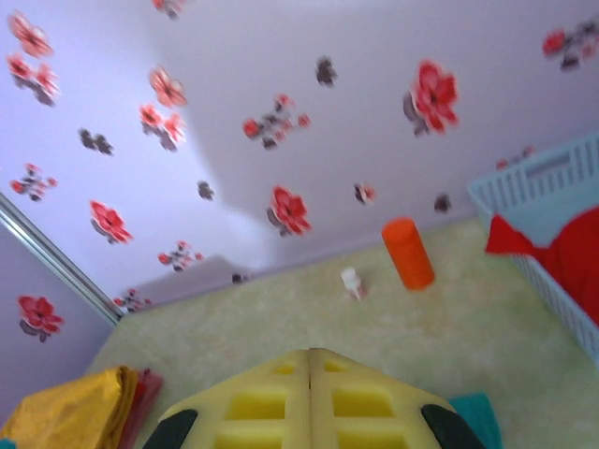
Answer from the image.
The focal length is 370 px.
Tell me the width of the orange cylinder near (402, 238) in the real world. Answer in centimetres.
5.1 cm
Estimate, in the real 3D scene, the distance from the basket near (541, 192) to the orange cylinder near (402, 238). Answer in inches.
10.3 in
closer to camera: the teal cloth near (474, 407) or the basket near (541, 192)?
the teal cloth
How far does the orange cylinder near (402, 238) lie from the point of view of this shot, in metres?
0.520 m
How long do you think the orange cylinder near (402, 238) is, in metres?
0.118 m
